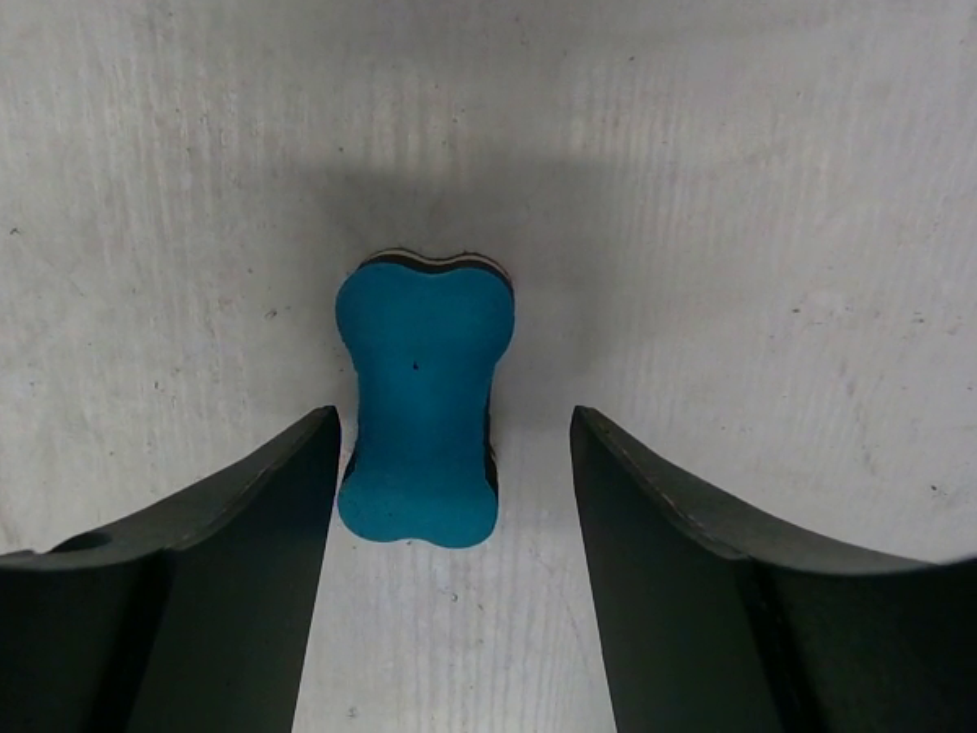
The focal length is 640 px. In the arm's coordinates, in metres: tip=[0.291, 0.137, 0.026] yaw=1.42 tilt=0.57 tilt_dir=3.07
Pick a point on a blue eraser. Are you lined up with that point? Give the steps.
Blue eraser: at (420, 406)
Going straight down, the gripper lands at: (451, 425)
Gap right in the picture ~ -0.007 m
Gap up in the picture ~ 0.007 m
Picture right, in the arm's axes = (cos(yaw), sin(yaw)) = (cos(1.42), sin(1.42)) = (0.150, 0.989)
Picture up, in the arm's axes = (-sin(yaw), cos(yaw)) = (-0.989, 0.150)
Move = gap right * picture right + gap up * picture up = -0.007 * (0.150, 0.989) + 0.007 * (-0.989, 0.150) = (-0.008, -0.006) m
New position = tip + move = (0.291, 0.137) + (-0.008, -0.006) = (0.283, 0.131) m
Length of the move = sqrt((-0.008)**2 + (-0.006)**2) = 0.010 m
Lined up (within 0.02 m)? 0.010 < 0.02, so yes
